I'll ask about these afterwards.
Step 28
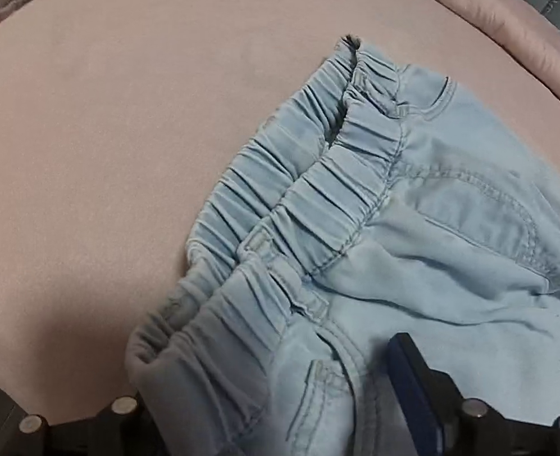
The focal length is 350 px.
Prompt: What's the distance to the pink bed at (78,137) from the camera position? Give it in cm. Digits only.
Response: 13.2

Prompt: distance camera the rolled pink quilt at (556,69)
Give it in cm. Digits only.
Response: 44.0

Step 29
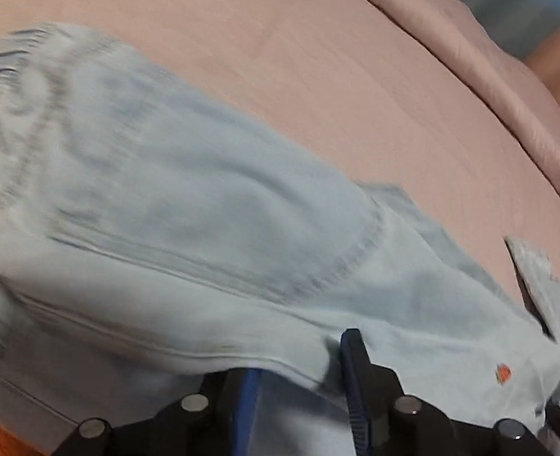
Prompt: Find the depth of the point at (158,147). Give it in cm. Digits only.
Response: 14.2

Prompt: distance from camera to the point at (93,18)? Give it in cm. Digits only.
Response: 19.0

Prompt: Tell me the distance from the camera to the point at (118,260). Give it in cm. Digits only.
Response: 11.7

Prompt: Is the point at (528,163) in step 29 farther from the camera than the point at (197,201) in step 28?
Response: yep

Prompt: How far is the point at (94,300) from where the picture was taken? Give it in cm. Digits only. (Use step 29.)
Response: 10.1

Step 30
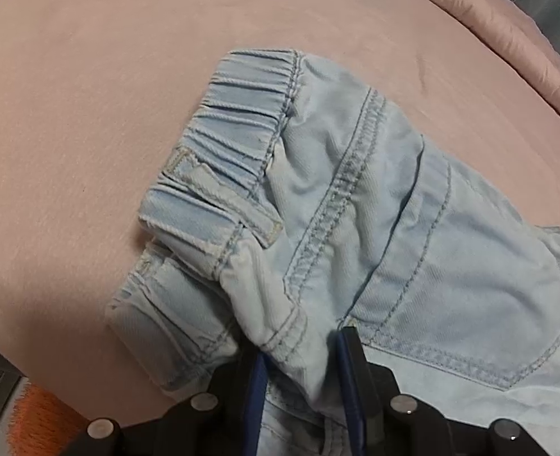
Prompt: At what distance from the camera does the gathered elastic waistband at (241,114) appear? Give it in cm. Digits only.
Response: 12.3

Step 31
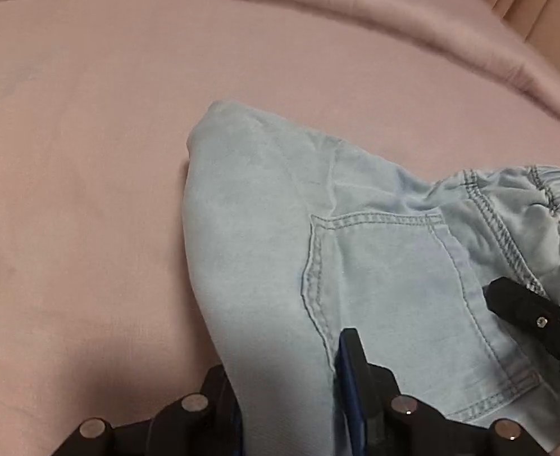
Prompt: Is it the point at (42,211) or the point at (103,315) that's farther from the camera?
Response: point at (42,211)

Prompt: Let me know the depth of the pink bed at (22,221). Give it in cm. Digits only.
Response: 15.7

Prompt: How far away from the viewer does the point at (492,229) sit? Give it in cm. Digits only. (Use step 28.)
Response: 13.8

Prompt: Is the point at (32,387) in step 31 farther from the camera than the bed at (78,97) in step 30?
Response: nope

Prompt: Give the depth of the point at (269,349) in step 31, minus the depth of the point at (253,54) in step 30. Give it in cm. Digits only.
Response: -3.2

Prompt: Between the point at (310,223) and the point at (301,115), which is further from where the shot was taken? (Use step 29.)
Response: point at (301,115)

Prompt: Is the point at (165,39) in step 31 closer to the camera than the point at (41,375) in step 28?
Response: nope

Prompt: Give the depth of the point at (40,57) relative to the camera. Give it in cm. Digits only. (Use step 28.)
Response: 15.4

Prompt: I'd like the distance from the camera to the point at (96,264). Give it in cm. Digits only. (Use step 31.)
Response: 15.5

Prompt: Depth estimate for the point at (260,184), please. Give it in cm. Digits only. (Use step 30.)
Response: 11.8

